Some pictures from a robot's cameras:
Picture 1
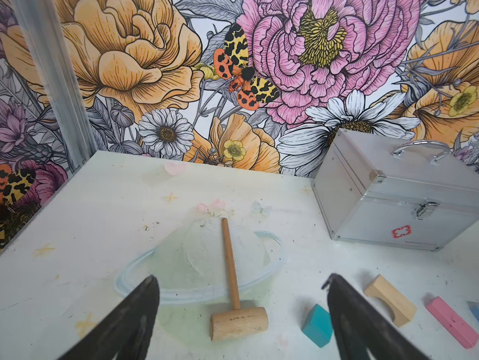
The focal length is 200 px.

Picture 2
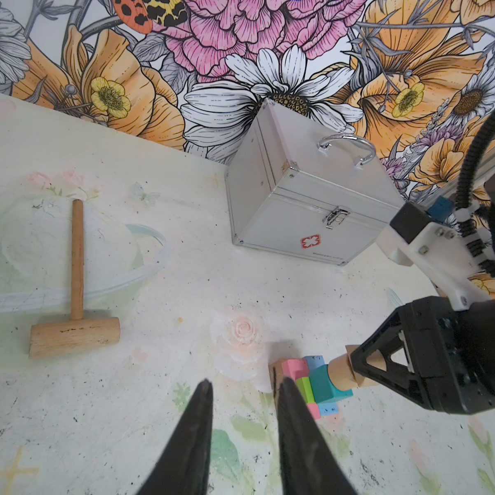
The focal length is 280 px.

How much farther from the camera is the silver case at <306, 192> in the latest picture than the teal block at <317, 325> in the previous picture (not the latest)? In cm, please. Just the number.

11.5

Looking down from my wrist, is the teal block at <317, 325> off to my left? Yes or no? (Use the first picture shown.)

no

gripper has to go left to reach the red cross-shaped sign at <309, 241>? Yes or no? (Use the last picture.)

no

